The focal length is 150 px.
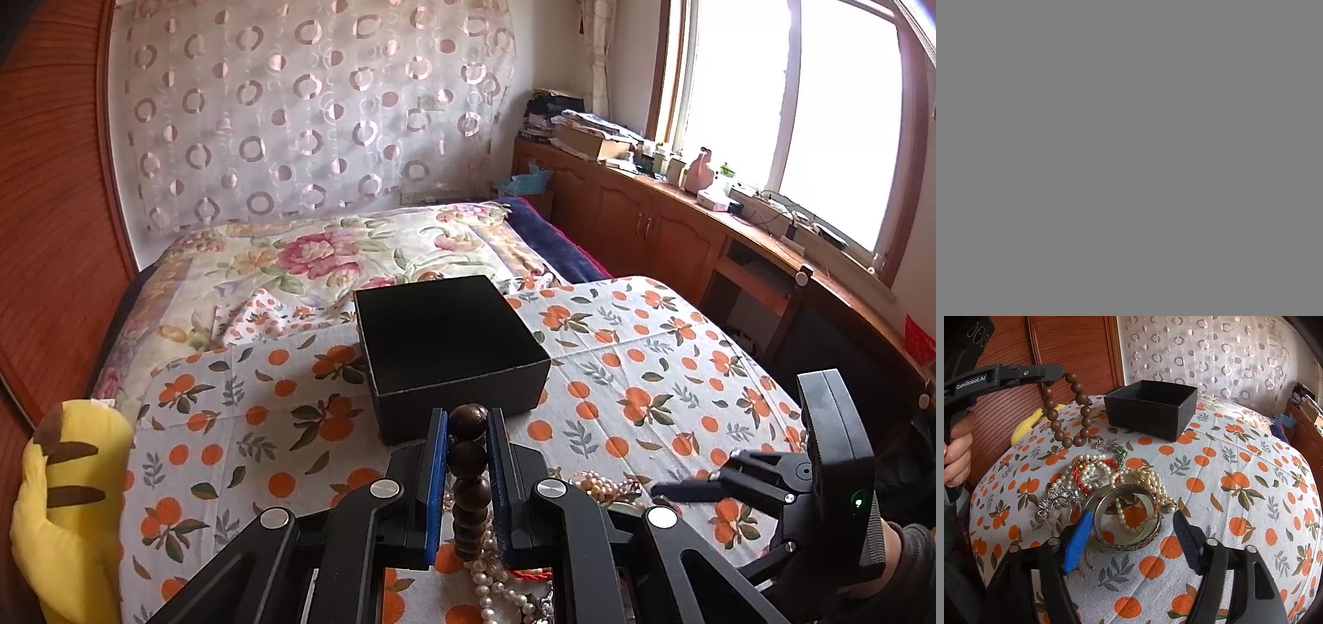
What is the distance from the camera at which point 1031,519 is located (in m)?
0.141

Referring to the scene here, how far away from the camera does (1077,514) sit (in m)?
0.142

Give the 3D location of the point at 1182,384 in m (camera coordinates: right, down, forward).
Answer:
(0.698, -1.283, 1.664)

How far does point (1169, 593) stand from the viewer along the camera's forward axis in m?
0.086

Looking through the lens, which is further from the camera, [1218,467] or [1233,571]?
[1218,467]

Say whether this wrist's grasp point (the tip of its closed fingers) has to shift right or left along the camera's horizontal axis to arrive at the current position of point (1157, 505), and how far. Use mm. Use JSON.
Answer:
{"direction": "right", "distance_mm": 23}

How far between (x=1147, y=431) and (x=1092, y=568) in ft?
0.631

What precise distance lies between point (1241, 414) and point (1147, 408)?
1099 mm

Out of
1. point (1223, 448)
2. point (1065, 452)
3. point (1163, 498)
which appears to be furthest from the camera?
point (1065, 452)

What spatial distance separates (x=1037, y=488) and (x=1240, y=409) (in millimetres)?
1349

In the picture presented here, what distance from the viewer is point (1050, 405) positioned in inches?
4.77

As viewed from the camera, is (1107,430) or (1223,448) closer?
(1223,448)

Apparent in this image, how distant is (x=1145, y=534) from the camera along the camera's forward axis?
4.72 inches

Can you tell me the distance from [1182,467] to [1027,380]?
0.194 metres

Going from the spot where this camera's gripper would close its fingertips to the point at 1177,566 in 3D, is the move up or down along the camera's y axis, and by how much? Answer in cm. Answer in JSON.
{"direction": "down", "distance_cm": 3.9}

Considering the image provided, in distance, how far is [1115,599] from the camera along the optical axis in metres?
0.086

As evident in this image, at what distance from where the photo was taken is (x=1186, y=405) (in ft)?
0.607

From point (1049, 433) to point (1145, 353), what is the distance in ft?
6.966

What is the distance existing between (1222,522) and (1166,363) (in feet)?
7.135

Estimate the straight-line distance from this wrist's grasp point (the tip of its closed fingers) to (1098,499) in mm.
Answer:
42

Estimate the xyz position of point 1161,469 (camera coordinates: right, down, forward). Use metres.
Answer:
(0.034, -0.008, 0.172)

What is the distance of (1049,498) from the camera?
142 mm

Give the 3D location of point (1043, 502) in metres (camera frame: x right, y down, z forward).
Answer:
(-0.100, 0.029, 0.140)

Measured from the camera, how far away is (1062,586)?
0.041 m

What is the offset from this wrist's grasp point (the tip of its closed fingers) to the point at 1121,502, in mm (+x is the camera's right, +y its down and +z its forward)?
(-13, -9, 19)

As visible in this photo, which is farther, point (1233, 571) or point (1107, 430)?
point (1107, 430)

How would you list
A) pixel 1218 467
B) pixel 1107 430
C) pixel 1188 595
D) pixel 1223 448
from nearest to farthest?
pixel 1188 595 → pixel 1218 467 → pixel 1223 448 → pixel 1107 430
